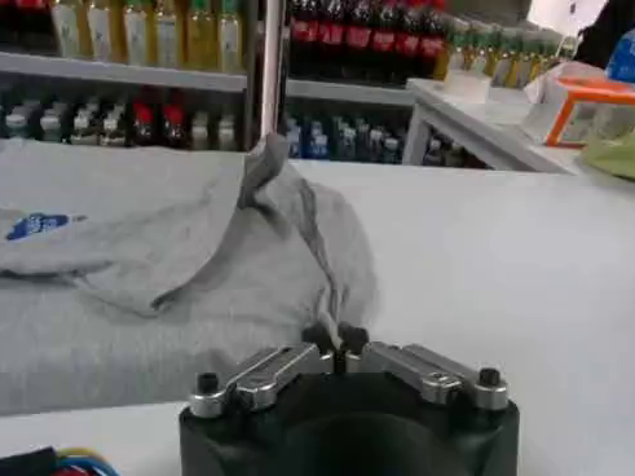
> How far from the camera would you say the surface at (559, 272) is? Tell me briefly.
Depth: 323 millimetres.
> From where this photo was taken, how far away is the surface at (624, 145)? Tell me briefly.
Depth: 551 millimetres.
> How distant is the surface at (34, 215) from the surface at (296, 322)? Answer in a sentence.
I get 201 millimetres.
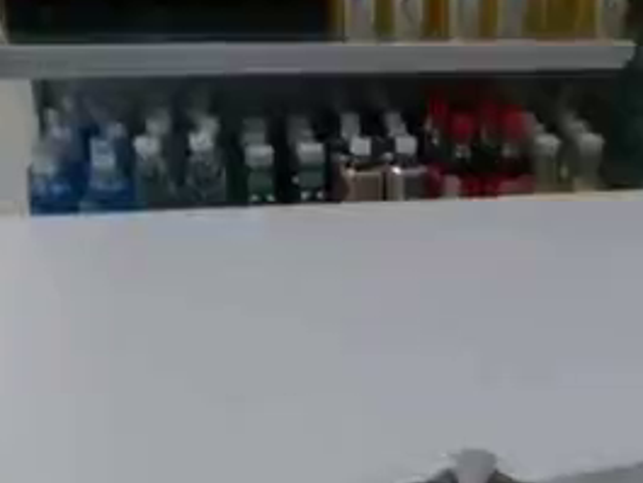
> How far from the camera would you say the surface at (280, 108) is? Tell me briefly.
Depth: 1196 millimetres.
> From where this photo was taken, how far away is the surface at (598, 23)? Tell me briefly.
Depth: 1142 millimetres.
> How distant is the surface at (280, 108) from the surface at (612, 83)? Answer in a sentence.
I get 513 millimetres.
